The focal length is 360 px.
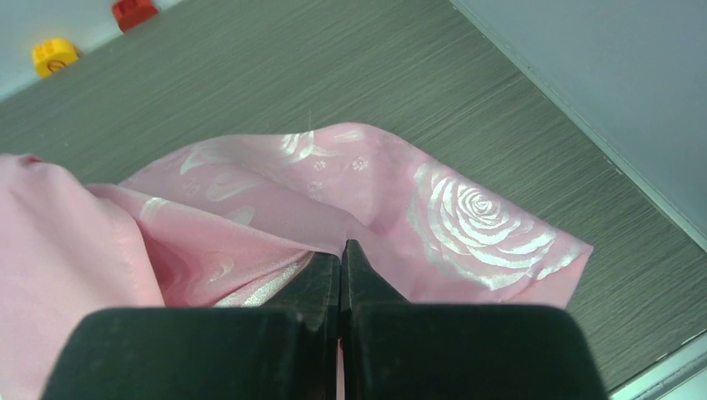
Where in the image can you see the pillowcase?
[249, 217]

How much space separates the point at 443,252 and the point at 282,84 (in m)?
0.29

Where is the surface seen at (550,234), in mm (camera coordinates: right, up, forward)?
(185, -28, 329)

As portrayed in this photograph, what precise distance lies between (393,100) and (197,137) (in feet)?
0.82

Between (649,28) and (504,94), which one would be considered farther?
(504,94)

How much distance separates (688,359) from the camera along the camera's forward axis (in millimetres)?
294

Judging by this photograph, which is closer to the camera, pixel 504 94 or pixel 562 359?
pixel 562 359

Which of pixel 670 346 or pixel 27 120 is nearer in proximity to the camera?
pixel 670 346

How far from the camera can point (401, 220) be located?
0.35 metres

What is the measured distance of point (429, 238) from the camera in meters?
0.34

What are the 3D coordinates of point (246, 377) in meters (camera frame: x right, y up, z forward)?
(-0.009, -0.015, 0.031)

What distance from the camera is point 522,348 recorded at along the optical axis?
3.2 cm

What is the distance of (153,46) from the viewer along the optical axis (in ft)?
1.73

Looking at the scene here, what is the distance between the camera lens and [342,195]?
36.6 centimetres

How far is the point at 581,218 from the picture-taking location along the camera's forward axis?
13.63 inches

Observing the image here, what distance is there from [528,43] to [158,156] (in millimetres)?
468

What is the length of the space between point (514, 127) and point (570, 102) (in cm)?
7.3

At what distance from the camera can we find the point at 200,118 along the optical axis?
1.523 feet
